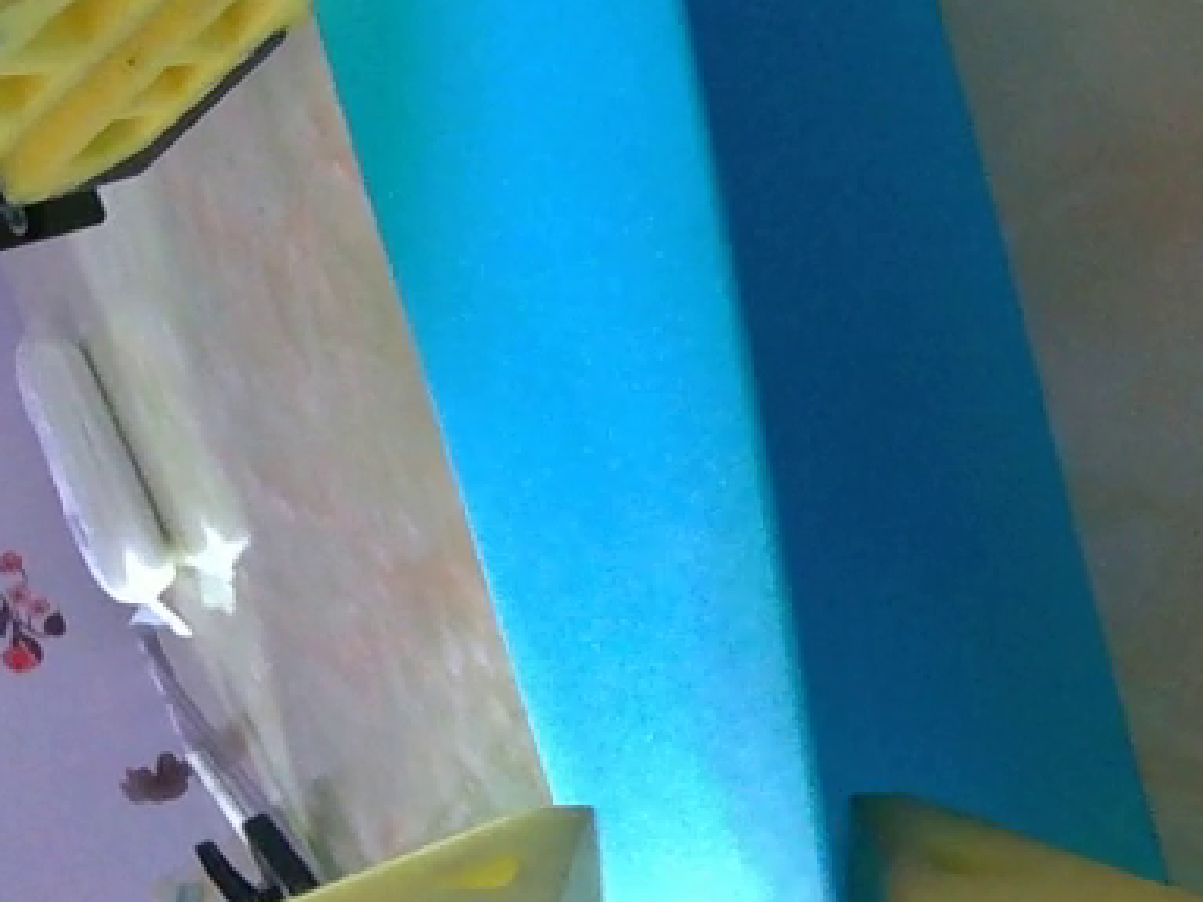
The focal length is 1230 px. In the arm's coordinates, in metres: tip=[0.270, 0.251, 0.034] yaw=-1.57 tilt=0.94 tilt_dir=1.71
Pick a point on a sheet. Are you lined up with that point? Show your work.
Sheet: pixel (632, 319)
Spot straight below the gripper: (782, 819)
Gap right in the image ≈ -0.023 m
Gap up in the image ≈ 0.034 m
Image right, in the arm's axes = (cos(yaw), sin(yaw)) = (cos(-1.57), sin(-1.57)) = (0.001, -1.000)
Image up, in the arm's axes = (-sin(yaw), cos(yaw)) = (1.000, 0.001)
Move = gap right × image right + gap up × image up = -0.023 × (0.001, -1.000) + 0.034 × (1.000, 0.001) = (0.034, 0.023) m
Goal = tip + move = (0.270, 0.251) + (0.034, 0.023) = (0.304, 0.274) m
Length of the move = √(0.034² + 0.023²) = 0.041 m
Lined up (within 0.02 m)? 0.041 ≥ 0.02, so no
